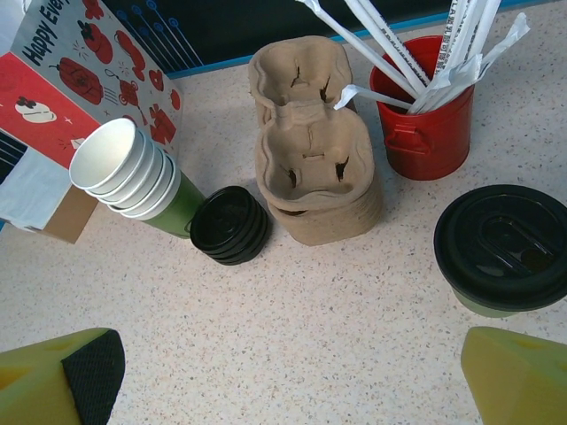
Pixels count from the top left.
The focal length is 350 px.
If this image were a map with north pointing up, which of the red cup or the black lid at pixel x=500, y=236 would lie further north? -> the red cup
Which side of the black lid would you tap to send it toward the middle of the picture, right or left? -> right
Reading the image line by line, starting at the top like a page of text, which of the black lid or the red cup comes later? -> the black lid
